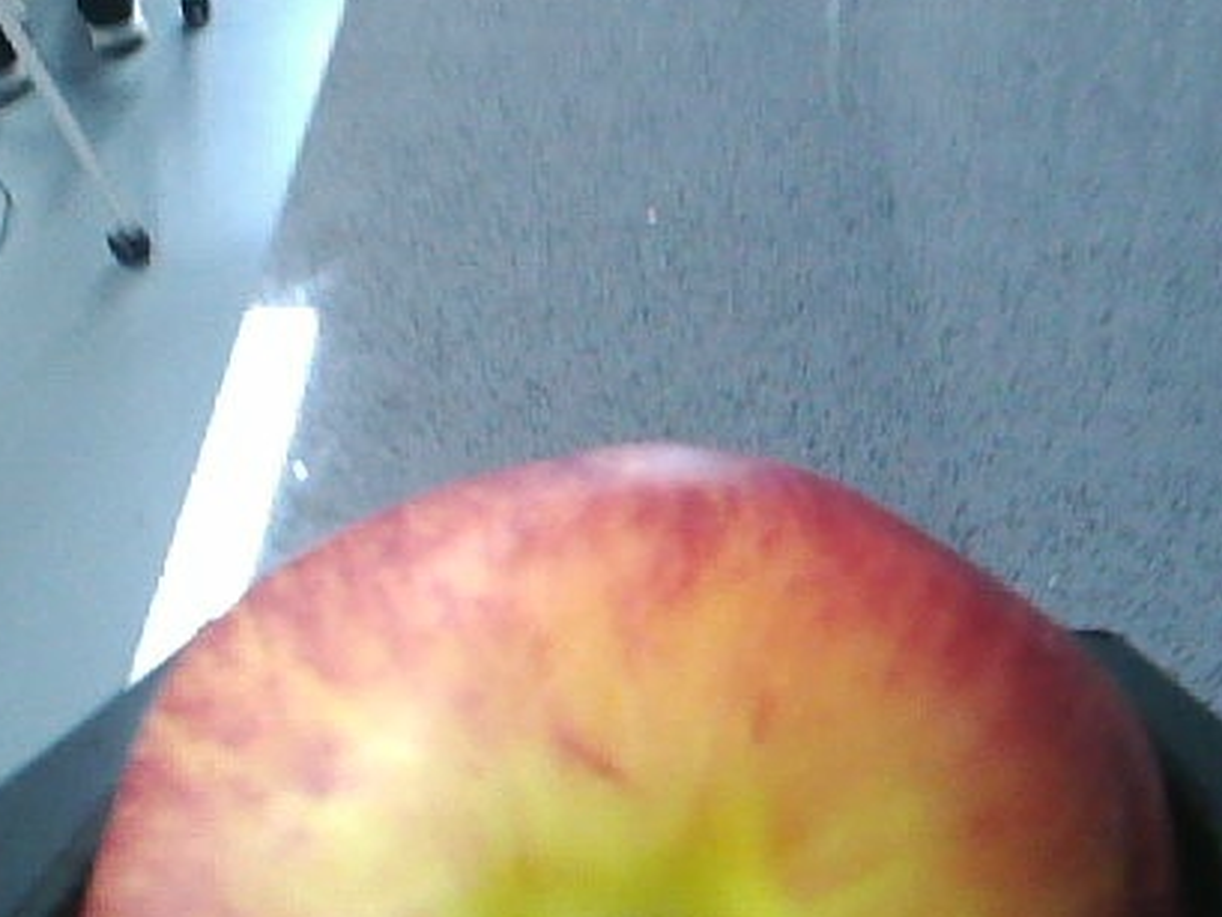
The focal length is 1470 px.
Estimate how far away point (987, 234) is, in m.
0.667
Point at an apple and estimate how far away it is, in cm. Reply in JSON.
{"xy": [631, 784], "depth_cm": 7.9}
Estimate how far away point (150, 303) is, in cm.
204.7
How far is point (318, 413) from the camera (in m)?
0.614
